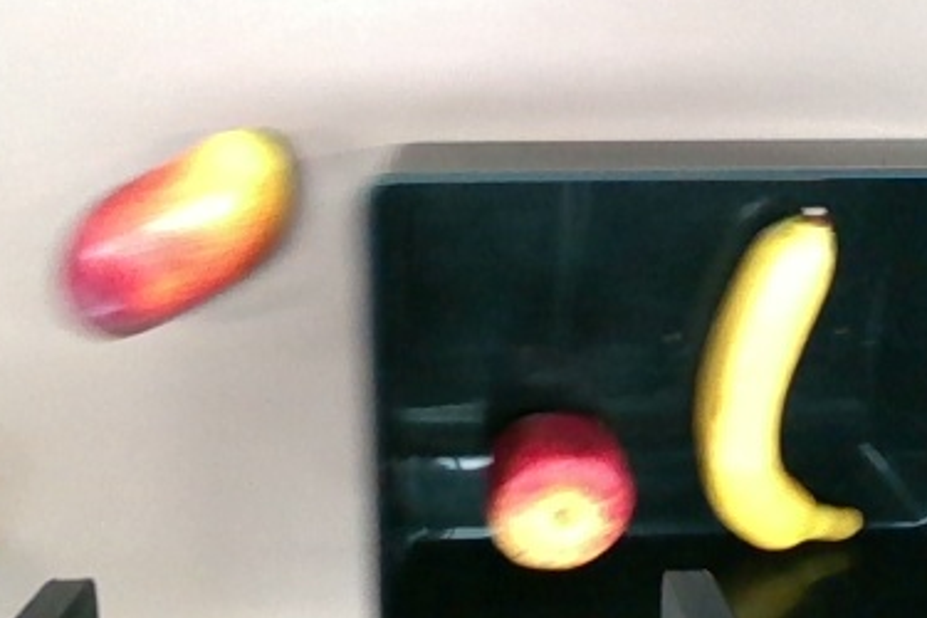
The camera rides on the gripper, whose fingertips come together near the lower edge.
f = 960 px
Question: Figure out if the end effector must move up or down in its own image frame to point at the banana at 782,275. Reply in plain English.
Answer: Up, in its own frame.

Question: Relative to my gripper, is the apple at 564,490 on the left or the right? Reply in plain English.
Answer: Pretty sure it's right.

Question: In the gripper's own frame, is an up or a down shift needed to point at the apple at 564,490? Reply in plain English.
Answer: Move the gripper down.

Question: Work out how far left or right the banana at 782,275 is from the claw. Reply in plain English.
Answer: Approximately 16.9 cm right.

